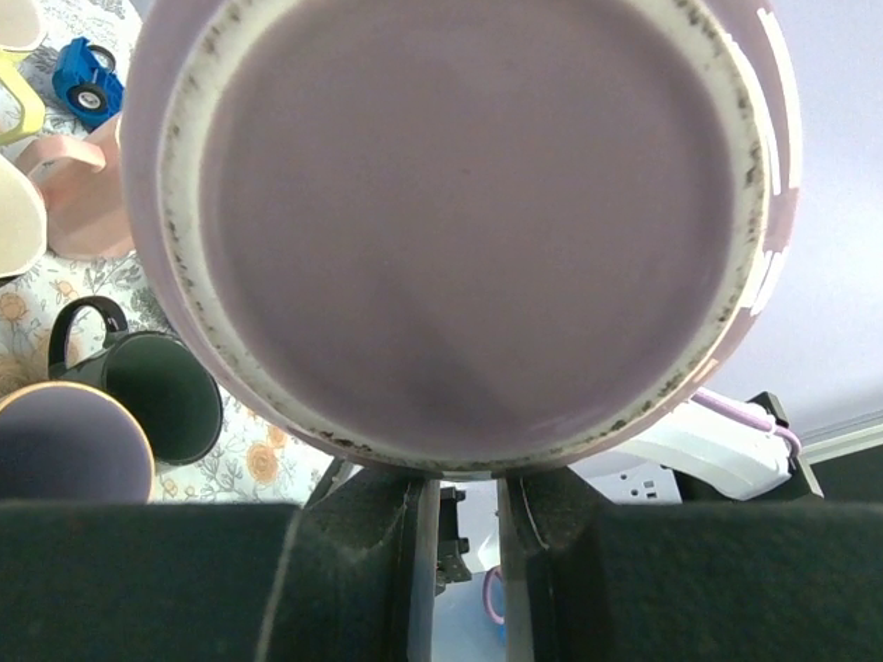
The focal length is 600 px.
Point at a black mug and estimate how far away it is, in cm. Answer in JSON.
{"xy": [145, 368], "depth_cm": 41.2}
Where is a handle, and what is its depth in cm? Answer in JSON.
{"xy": [104, 305], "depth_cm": 37.5}
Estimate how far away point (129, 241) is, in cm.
44.1
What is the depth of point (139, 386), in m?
0.43
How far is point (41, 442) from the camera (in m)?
0.33
